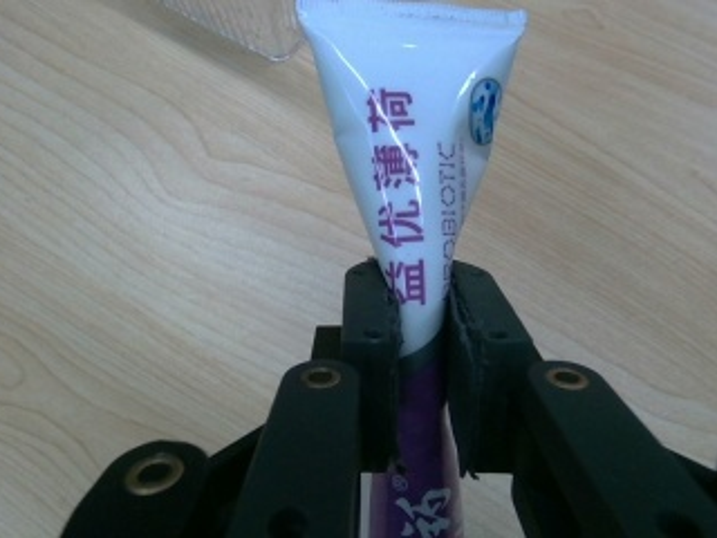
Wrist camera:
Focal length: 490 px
Q: Can you tell how far the point at (x=523, y=171) is from the camera? Answer in centimeters.
A: 21.6 cm, roughly.
Q: I'd like the distance from the camera to the point at (x=126, y=128). Answer in centimeters.
A: Depth: 22.7 cm.
Q: Measure the straight-line distance from the point at (x=126, y=128) to the point at (x=287, y=193). Answer in centimeters.
A: Estimated: 8.4 cm.
Q: Report the depth value at the point at (x=657, y=294). Answer in centimeters.
A: 19.6 cm, roughly.
Q: In this picture, how far from the camera is the point at (x=287, y=193)? Answer in centimeters.
A: Its depth is about 21.5 cm.
Q: How far off is the point at (x=97, y=149) from whoever took this picture? Answer in centimeters.
A: About 22.4 cm.
